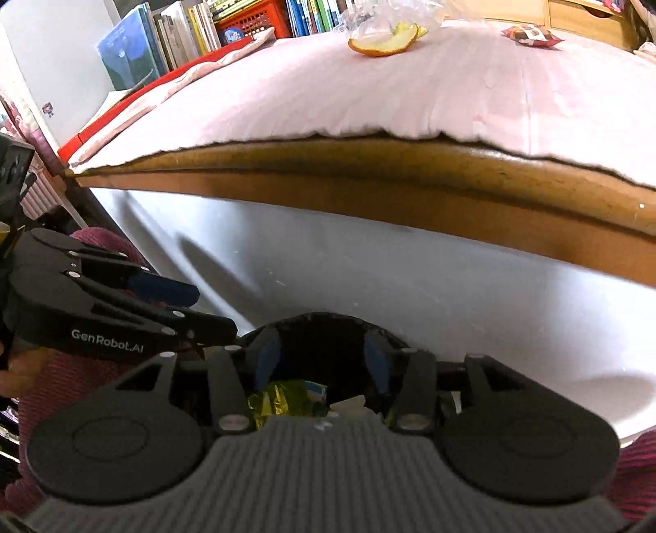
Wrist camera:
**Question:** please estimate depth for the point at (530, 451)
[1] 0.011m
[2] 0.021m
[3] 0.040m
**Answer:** 3

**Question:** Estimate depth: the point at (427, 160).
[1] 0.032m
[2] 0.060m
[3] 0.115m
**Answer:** 3

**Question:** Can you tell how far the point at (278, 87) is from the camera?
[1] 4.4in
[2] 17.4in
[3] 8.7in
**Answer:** 3

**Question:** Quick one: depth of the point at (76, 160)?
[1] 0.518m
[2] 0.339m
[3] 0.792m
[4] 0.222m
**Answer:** 2

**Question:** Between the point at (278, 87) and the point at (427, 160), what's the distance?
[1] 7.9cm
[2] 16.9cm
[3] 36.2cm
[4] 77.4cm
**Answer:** 2

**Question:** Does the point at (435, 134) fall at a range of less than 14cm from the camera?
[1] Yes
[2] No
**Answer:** 1

